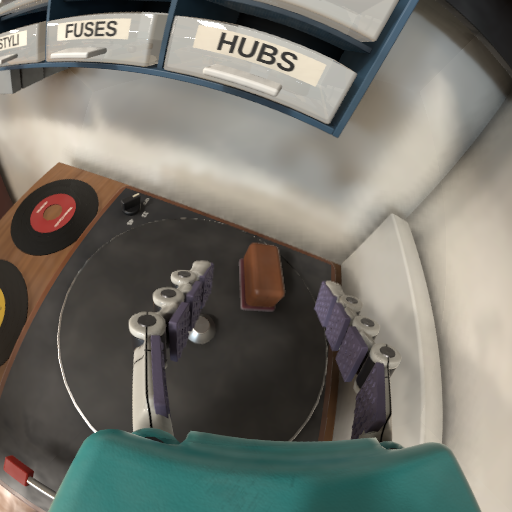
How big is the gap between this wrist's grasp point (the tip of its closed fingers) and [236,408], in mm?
114

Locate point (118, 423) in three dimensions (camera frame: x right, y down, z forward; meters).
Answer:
(-0.111, 0.135, 0.140)

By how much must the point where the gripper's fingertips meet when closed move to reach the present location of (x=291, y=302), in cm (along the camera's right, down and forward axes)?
(3.3, 2.6, 11.6)

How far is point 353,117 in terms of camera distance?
0.265 m

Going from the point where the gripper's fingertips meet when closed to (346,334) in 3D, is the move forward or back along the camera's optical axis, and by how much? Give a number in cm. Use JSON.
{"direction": "back", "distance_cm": 3.9}

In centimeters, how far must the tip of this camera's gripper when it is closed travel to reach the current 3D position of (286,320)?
11.2

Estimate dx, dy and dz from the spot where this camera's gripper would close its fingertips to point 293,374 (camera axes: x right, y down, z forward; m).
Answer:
(0.030, 0.090, 0.068)

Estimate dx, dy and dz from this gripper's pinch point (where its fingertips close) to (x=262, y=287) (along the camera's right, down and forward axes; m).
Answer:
(-0.001, 0.002, 0.067)

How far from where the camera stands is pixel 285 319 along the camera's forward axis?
0.248m

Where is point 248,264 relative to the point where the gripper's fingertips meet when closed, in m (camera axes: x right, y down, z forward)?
(-0.014, -0.017, 0.091)

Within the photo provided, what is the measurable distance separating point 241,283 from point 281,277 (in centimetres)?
4.5

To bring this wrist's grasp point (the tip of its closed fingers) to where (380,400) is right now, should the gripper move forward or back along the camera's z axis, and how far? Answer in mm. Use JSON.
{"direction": "back", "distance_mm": 84}

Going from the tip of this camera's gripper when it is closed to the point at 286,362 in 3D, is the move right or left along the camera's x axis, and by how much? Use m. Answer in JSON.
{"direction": "right", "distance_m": 0.023}

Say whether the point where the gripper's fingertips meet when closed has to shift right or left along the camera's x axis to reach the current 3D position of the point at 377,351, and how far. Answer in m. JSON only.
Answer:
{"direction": "right", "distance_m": 0.045}

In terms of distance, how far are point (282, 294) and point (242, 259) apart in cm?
6.8

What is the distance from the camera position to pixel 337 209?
0.387 meters

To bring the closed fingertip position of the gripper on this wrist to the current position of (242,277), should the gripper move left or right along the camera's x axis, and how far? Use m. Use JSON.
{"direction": "left", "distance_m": 0.021}

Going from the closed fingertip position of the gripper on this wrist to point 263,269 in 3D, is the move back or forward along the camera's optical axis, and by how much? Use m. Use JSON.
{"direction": "forward", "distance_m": 0.079}

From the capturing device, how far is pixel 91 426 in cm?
13.0

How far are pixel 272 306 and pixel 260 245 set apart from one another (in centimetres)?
6.2
